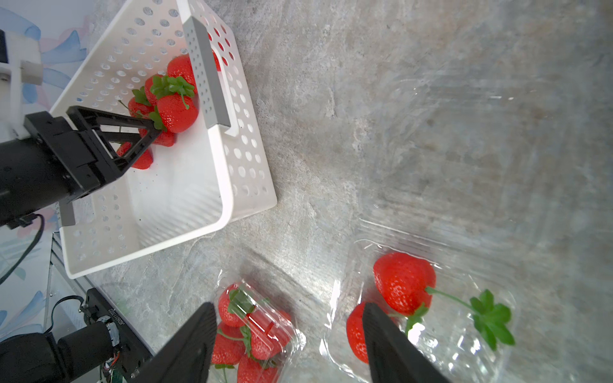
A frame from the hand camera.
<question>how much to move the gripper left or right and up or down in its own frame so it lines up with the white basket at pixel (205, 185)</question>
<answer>11.2 cm left, 2.7 cm down</answer>
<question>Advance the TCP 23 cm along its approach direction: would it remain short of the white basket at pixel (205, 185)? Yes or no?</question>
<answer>No</answer>
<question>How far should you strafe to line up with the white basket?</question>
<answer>11.2 cm left</answer>
